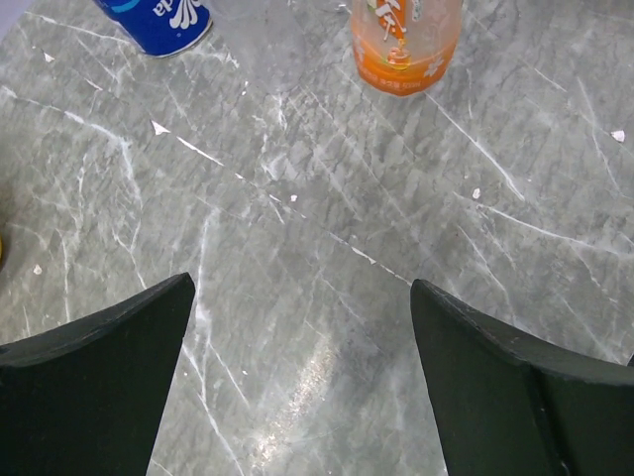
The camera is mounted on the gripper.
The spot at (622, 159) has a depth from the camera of 27.1 cm.
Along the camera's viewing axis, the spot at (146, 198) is 35.8 cm out.
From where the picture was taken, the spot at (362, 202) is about 30.8 cm away.
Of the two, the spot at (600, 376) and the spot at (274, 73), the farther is the spot at (274, 73).
